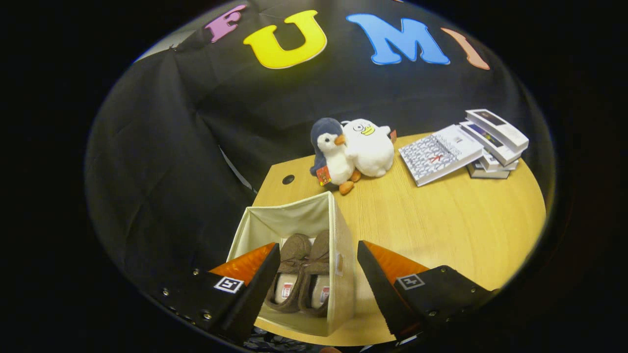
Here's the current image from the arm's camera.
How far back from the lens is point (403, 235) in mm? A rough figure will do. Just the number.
317
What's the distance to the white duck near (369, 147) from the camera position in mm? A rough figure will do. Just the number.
416
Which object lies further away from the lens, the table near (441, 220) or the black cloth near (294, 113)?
black cloth
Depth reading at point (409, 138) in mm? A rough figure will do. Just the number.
543
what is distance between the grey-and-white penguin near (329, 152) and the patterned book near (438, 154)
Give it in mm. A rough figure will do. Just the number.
323
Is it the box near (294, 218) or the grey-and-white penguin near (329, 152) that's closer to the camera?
box
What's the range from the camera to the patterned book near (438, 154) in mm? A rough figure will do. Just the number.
365
